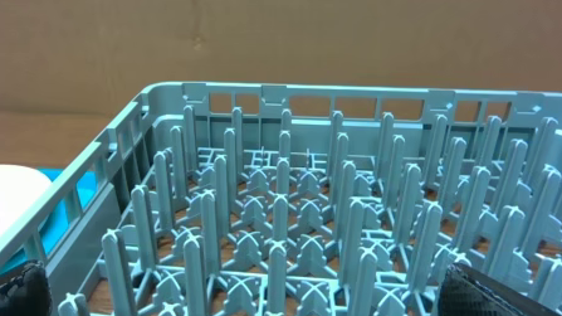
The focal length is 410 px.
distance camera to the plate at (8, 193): 15.6 inches
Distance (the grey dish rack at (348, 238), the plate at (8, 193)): 13.5 inches
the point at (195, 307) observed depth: 10.8 inches
